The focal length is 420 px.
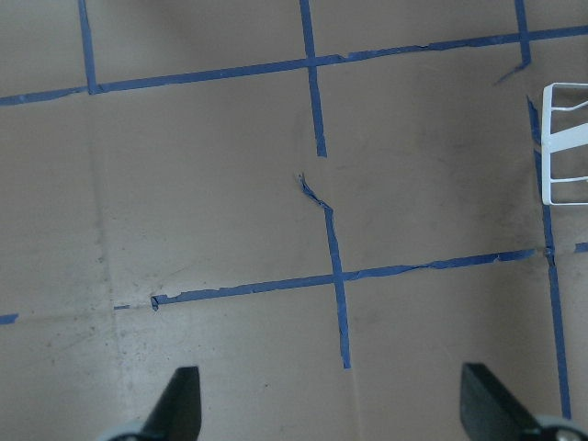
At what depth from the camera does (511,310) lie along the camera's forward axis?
471mm

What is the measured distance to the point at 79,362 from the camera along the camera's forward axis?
0.47 m

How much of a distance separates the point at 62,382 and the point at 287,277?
274 millimetres

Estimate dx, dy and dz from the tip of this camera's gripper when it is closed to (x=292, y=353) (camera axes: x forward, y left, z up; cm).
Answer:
(31.0, 1.8, -9.0)

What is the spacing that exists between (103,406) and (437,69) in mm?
525

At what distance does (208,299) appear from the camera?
46.9 cm

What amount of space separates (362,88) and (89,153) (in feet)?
1.01

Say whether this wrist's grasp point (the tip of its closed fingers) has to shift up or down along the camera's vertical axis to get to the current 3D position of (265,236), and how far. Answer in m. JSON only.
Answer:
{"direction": "up", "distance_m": 0.039}

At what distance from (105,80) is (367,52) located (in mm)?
289

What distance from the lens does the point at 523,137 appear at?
469mm

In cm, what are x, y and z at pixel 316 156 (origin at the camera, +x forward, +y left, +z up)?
(46.8, -1.9, 6.7)

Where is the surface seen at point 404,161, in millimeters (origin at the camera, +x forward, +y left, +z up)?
(468, -116, 63)

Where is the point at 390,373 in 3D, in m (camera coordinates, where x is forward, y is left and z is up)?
(0.471, -0.102, -0.173)

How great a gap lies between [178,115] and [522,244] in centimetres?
40.5

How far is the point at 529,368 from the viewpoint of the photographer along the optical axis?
1.547 feet

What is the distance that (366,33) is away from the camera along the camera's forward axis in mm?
466

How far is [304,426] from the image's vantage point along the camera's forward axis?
47.1 cm

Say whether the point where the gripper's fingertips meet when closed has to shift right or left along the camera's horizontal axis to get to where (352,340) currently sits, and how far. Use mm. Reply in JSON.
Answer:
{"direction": "right", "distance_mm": 48}

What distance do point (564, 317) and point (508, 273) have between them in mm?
81

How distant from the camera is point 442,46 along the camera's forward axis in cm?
46.7

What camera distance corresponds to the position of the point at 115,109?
18.33 inches

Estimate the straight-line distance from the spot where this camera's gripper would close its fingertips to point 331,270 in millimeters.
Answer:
311
